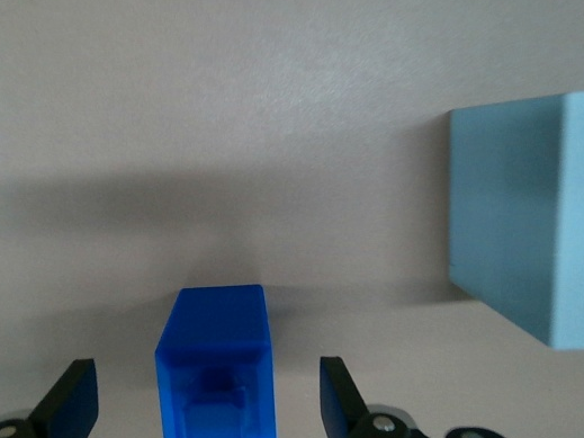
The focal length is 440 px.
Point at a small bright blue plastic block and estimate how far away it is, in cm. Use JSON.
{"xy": [217, 368], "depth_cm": 16.3}
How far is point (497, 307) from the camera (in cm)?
18.1
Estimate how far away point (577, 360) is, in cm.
23.6
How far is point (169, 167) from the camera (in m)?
0.219
